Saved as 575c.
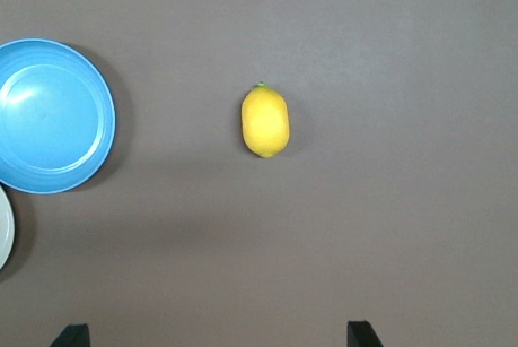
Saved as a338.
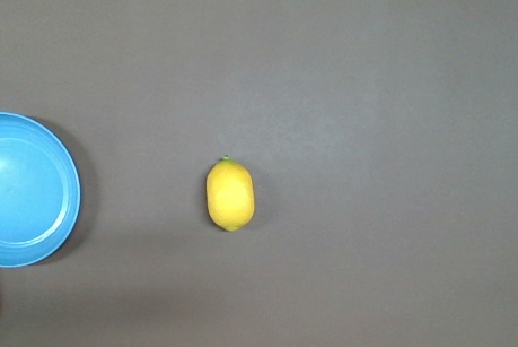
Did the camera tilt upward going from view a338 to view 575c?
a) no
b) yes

a) no

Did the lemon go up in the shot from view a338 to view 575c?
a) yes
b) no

a) yes

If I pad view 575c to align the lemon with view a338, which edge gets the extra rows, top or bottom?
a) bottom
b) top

b) top

